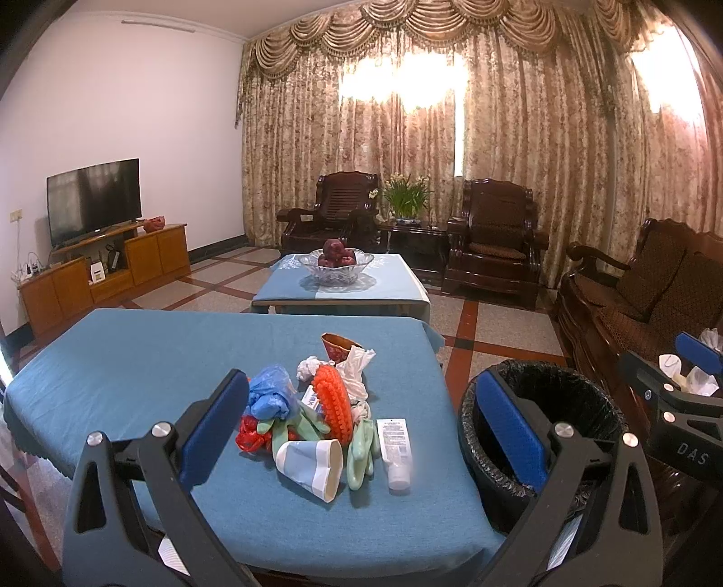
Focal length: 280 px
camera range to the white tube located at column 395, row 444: 364 millimeters
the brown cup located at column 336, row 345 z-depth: 493 millimeters
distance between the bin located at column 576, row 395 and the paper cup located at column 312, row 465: 518 millimeters
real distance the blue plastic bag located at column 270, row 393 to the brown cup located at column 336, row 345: 168 millimeters
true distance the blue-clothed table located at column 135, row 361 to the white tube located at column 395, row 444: 627 millimeters
